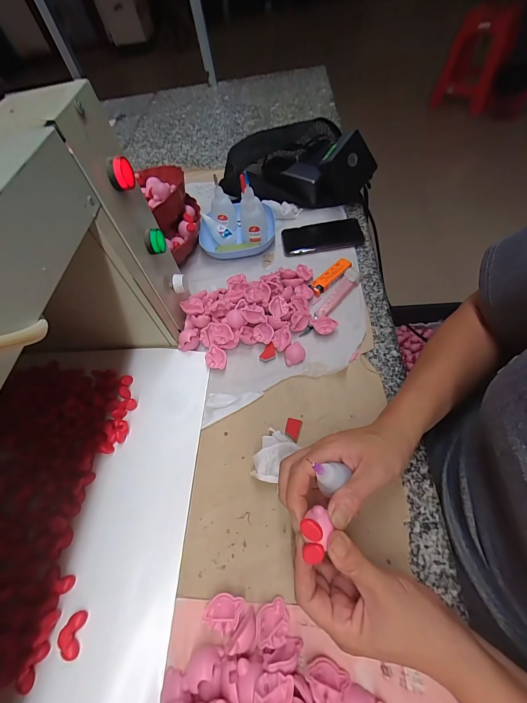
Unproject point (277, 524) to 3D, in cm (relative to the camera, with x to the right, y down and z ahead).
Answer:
(1.4, 17.9, 30.9)

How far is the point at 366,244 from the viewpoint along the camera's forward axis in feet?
1.669

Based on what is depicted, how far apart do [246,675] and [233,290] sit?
1.394 ft

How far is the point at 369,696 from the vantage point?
0.236 metres

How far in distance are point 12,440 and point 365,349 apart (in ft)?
1.504

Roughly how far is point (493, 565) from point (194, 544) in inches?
10.81

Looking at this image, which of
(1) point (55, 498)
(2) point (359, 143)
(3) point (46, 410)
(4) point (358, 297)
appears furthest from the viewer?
(2) point (359, 143)

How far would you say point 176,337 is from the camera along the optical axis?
43.1 cm

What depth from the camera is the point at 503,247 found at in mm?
301

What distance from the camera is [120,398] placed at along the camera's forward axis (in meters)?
0.383

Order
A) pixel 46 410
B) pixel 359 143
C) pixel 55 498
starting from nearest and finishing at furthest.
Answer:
1. pixel 55 498
2. pixel 46 410
3. pixel 359 143

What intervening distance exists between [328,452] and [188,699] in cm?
22.2

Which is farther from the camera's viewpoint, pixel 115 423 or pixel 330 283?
pixel 330 283

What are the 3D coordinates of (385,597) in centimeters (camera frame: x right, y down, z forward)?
(8.7, 17.6, 21.4)

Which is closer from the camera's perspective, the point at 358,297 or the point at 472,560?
the point at 472,560

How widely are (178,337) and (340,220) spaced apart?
36.1cm

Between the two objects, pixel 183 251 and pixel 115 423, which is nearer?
pixel 115 423

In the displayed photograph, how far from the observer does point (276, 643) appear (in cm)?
25.1

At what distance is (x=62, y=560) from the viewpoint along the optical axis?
0.299 meters

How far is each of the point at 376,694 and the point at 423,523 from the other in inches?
5.33

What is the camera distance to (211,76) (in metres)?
1.120

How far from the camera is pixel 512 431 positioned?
0.231m

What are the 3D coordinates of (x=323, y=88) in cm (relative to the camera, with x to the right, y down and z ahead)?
(17.3, -75.9, 86.6)
